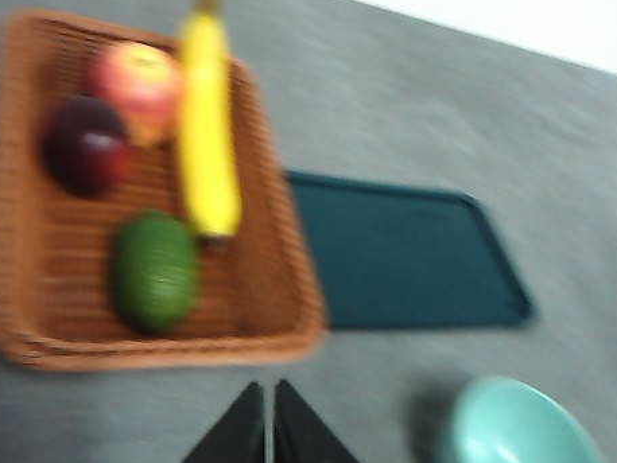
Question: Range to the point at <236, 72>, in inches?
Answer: 20.3

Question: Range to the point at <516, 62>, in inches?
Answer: 38.6

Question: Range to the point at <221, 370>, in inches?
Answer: 15.9

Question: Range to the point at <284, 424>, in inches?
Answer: 3.9

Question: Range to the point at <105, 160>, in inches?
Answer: 15.6

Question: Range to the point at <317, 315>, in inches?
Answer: 15.3

